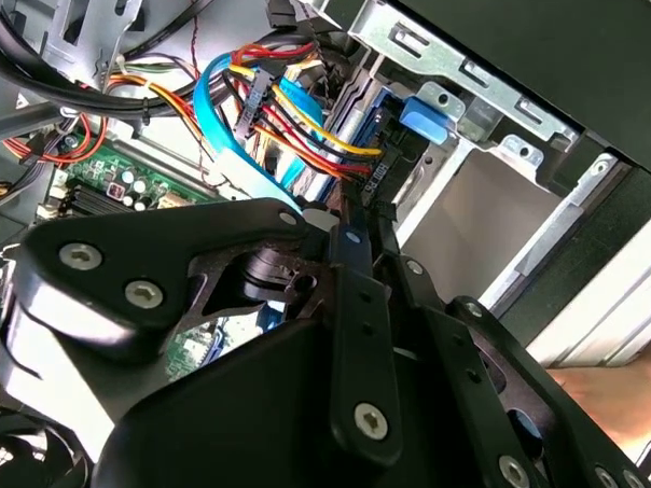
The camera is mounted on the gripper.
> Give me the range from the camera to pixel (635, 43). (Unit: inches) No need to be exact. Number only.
5
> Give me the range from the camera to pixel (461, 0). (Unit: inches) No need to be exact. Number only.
5
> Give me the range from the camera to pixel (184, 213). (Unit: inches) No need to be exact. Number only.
4
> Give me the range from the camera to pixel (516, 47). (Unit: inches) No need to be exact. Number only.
5
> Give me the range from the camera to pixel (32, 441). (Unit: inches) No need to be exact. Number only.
13
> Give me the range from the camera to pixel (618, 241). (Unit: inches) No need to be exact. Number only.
6
